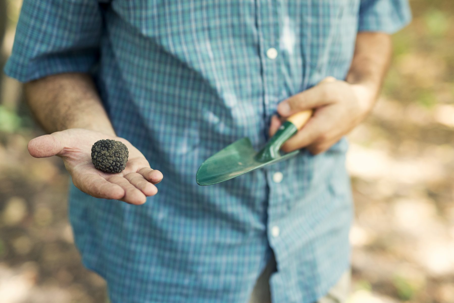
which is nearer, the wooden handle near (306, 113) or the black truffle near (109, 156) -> The black truffle.
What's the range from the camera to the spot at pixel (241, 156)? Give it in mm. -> ~668 mm.
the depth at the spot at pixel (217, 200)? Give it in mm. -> ~691 mm.
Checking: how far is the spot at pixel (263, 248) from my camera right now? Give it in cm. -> ~72.8 cm.
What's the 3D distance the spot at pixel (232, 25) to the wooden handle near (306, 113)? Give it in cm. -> ~16.5 cm.
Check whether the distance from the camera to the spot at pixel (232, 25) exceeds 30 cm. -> Yes.
